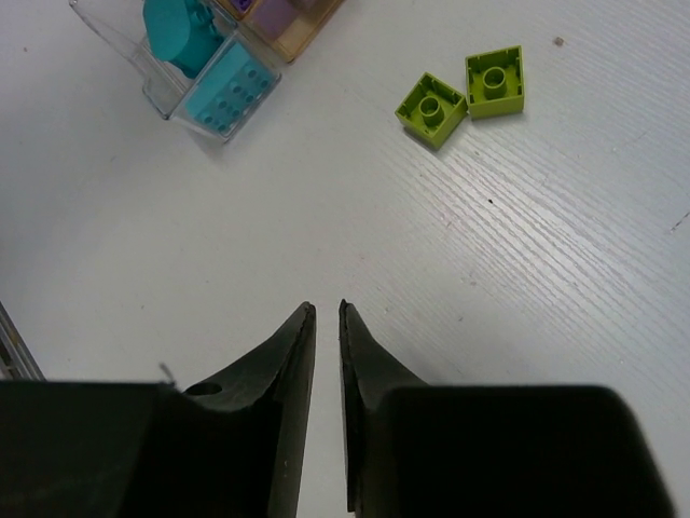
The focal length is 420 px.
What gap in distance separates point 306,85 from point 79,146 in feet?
0.821

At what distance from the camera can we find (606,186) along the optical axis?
240 millimetres

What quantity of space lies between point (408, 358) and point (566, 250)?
116 mm

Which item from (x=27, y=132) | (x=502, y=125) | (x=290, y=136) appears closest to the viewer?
(x=502, y=125)

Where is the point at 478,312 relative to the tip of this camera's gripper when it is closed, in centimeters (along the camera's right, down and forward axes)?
(8.8, 1.2, 11.2)

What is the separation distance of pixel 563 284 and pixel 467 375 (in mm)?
78

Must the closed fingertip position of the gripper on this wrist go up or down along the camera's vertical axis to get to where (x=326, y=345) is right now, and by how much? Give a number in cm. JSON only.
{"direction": "down", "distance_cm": 4.0}

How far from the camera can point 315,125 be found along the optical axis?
31.4 centimetres

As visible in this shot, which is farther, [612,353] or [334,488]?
[334,488]

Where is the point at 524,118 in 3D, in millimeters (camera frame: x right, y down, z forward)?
(111, -91, 260)

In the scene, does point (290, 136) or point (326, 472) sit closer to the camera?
point (326, 472)

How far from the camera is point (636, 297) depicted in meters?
0.230

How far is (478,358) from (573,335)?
55mm

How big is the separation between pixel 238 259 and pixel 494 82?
0.714ft

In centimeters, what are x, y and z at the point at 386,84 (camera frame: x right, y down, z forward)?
(2.9, -12.7, 29.6)

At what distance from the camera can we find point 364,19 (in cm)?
30.6

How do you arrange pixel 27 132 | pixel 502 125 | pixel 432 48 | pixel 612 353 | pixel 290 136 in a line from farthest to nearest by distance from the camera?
1. pixel 27 132
2. pixel 290 136
3. pixel 432 48
4. pixel 502 125
5. pixel 612 353

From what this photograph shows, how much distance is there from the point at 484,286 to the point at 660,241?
0.096 metres

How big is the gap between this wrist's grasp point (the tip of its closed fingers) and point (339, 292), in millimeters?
147

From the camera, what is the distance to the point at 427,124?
270 millimetres

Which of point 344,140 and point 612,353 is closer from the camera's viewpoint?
point 612,353

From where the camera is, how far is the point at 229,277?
0.332 meters

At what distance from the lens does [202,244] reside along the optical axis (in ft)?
1.131

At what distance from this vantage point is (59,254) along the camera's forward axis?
0.409m

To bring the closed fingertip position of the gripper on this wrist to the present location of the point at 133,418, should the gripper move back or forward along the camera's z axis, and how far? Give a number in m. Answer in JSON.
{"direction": "back", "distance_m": 0.118}

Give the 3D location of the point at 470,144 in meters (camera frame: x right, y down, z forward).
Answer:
(0.081, -0.078, 0.271)

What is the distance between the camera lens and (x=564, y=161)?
0.818ft
